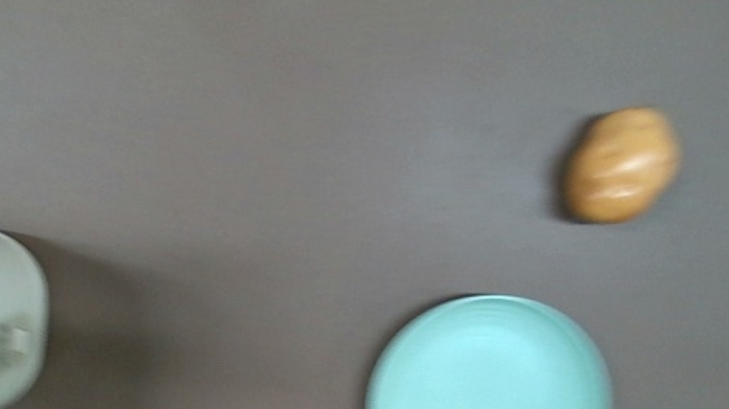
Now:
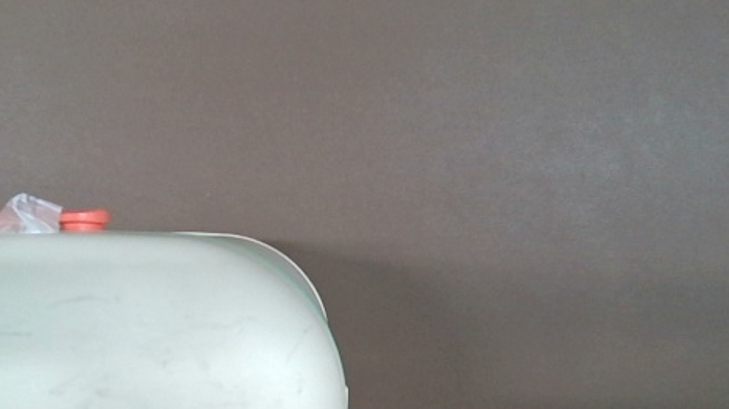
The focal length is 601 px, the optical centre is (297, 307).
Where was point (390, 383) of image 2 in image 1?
[96, 338]
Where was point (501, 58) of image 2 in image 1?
[181, 137]
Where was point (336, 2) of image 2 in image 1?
[79, 86]
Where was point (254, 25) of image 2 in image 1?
[26, 93]
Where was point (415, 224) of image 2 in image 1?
[119, 236]
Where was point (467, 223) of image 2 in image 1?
[152, 240]
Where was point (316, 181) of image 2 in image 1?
[58, 199]
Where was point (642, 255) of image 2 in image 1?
[263, 277]
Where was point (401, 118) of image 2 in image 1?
[115, 167]
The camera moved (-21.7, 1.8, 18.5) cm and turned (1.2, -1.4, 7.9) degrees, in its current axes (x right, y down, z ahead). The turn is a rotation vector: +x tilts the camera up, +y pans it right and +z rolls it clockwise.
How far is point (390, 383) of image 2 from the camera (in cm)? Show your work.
Match in image 1: (96, 338)
Lens distortion: small
With the camera's turn undone = (96, 338) rotated by (-1.2, 1.4, -7.9) degrees = (119, 376)
Disparity in x = 119 - 390 = -271 px
Pixels from centre = 119 - 297 = -178 px
Depth = (focal length * move right - pixels from centre * move ahead) / disparity = (601 * (-21.7) - (-178) * 18.5) / (-271) = (-13041.7 - (-3293)) / (-271) = -9748.7 / (-271) = 36.0 cm
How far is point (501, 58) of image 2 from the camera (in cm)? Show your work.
Match in image 1: (181, 137)
Lens distortion: small
With the camera's turn undone = (181, 137) rotated by (-1.2, 1.4, -7.9) degrees = (176, 168)
Disparity in x = 176 - 501 = -325 px
Pixels from centre = 176 - 297 = -121 px
Depth = (focal length * move right - pixels from centre * move ahead) / disparity = (601 * (-21.7) - (-121) * 18.5) / (-325) = (-13041.7 - (-2238.5)) / (-325) = -10803.2 / (-325) = 33.2 cm
